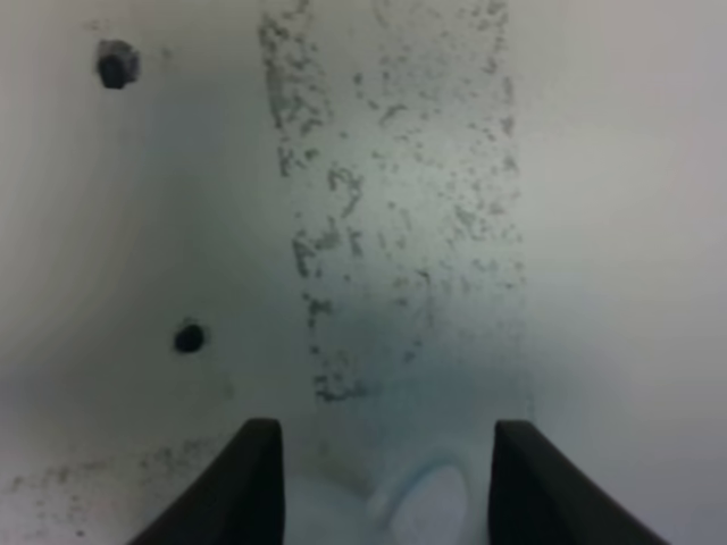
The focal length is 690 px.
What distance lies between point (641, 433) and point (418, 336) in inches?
2.54

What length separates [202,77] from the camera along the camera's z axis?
16.4 cm

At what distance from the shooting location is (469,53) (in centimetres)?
16.3

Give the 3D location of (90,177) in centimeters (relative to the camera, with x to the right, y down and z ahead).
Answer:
(-6.7, -2.3, 17.1)

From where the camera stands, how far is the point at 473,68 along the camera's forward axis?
16.3 cm

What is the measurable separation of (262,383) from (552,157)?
0.305ft

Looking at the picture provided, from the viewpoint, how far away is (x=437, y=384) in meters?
0.181

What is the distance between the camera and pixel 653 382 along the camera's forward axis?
7.07 inches

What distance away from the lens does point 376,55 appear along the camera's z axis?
0.163 metres

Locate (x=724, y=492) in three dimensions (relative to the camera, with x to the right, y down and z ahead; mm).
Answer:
(96, 60, 186)

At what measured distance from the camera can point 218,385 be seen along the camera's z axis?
0.597 feet

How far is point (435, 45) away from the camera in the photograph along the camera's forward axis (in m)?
0.162

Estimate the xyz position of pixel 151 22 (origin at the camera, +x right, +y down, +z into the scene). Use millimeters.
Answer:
(-49, -57, 161)

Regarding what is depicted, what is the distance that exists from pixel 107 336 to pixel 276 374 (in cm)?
4.5

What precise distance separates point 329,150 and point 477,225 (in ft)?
0.134

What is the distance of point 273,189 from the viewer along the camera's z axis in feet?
0.559

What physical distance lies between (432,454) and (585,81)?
10.2 centimetres

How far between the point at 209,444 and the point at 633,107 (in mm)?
136
